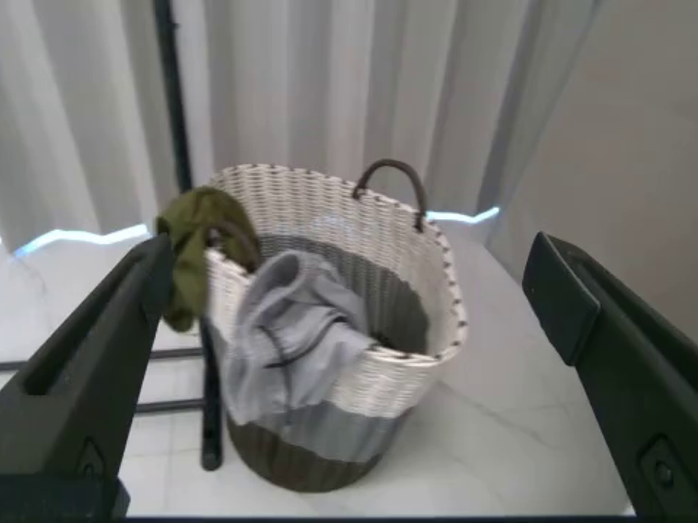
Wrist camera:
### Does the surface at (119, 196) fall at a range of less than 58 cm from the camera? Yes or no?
no

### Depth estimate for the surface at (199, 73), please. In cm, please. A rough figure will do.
117 cm

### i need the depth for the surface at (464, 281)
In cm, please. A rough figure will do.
137 cm

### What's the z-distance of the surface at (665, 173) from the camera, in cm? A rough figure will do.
99 cm

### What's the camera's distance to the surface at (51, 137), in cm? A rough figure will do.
120 cm

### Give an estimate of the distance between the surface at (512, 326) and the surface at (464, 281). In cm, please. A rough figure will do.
20 cm

